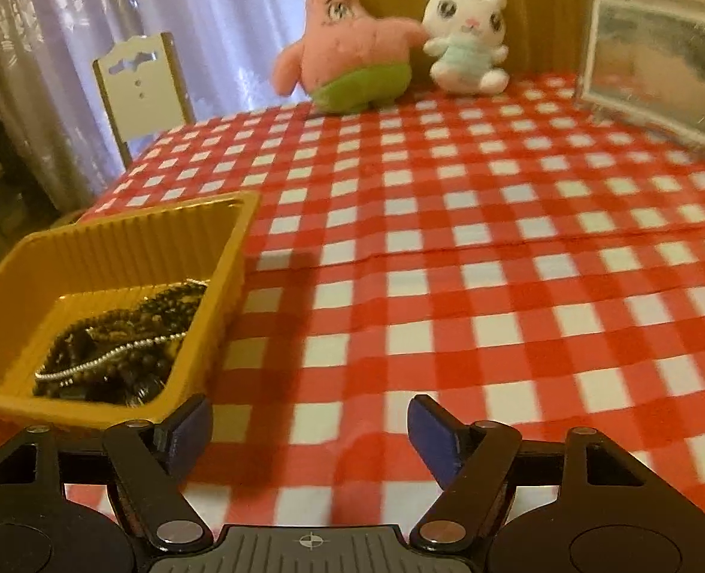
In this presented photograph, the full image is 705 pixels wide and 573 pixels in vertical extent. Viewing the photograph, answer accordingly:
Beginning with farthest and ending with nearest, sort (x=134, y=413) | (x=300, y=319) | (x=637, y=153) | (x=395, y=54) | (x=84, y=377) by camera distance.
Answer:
(x=395, y=54) → (x=637, y=153) → (x=300, y=319) → (x=84, y=377) → (x=134, y=413)

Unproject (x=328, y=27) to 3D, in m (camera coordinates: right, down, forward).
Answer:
(-0.026, -0.360, 0.551)

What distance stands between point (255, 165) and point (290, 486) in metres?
0.423

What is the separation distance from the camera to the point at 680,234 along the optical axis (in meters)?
0.298

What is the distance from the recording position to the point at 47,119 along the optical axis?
5.197ft

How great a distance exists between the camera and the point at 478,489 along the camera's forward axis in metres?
0.069

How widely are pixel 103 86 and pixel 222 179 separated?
136.5 cm

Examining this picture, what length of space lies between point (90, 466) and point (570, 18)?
2.642 ft

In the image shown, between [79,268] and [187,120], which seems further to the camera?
[187,120]

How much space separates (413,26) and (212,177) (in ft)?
1.204

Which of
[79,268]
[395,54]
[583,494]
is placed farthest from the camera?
[395,54]

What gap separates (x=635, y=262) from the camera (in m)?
0.285

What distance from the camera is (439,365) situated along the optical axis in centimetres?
25.5

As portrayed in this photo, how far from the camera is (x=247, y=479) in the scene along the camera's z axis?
0.218m

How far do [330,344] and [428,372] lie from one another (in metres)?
0.069

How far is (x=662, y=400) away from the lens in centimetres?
20.0

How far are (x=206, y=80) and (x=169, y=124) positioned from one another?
0.215 metres

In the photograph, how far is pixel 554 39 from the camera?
603 millimetres

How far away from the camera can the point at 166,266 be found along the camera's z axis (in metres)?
0.358

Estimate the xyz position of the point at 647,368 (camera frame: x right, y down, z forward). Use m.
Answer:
(0.174, 0.046, 0.218)

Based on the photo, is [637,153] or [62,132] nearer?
[637,153]

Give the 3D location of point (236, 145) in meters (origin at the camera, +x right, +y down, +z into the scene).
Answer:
(-0.163, -0.203, 0.607)

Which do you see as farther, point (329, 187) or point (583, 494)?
point (329, 187)
